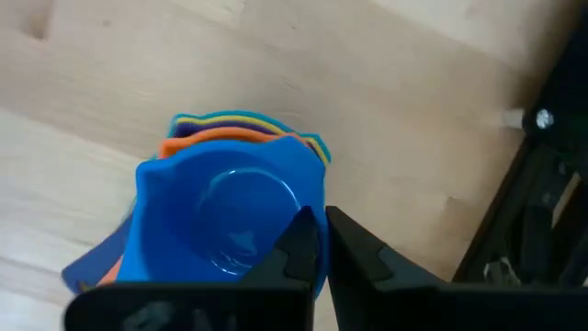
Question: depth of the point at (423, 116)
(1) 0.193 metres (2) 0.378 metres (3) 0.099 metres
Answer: 1

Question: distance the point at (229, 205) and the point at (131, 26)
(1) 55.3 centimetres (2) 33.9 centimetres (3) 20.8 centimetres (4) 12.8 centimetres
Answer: 4

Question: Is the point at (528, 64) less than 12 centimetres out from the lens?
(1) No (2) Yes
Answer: 1

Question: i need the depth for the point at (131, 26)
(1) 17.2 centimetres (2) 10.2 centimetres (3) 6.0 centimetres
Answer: 1

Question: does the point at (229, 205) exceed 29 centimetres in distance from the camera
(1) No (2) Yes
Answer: 1

